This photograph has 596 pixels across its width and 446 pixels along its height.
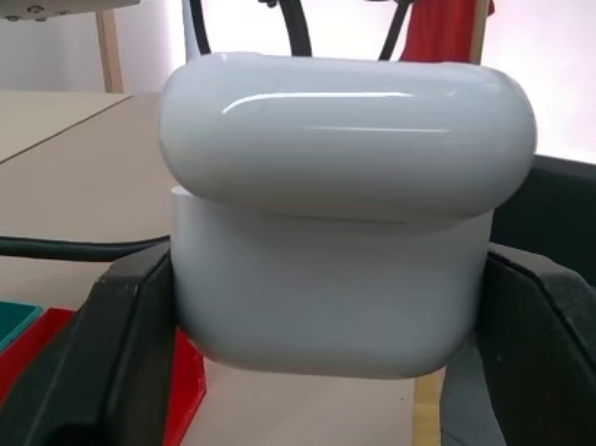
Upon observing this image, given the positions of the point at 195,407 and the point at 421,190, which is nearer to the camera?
the point at 421,190

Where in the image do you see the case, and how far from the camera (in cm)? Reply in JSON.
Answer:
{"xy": [342, 209], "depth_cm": 7.7}

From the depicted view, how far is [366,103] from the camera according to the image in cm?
7.1

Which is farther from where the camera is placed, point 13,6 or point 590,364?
point 13,6

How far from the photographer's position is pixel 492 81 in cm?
7.3

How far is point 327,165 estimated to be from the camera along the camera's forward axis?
72 mm

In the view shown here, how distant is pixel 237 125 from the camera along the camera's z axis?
0.231 ft

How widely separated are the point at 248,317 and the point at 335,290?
14 millimetres

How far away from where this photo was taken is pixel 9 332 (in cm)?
24.8

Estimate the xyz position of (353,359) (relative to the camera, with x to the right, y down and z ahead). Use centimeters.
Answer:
(0.9, 2.1, 8.9)

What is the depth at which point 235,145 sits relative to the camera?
7.1 centimetres

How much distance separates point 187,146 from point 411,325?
0.044 m

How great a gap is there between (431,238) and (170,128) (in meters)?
0.041

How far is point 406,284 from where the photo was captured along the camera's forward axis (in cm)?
8.7

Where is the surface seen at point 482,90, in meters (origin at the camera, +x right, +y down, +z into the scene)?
(0.023, -0.017, 0.072)

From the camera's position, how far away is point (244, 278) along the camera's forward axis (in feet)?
0.284

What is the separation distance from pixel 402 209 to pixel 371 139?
0.011 m
